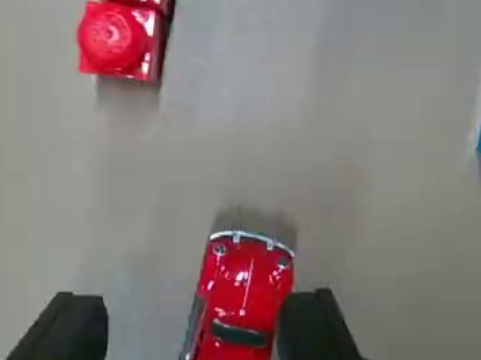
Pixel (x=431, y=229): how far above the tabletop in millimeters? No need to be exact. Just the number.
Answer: 0
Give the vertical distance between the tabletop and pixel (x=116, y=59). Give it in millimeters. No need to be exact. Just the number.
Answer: 53
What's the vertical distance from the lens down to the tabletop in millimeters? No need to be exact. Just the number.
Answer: 265
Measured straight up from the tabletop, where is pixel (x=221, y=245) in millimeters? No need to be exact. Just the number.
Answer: 22
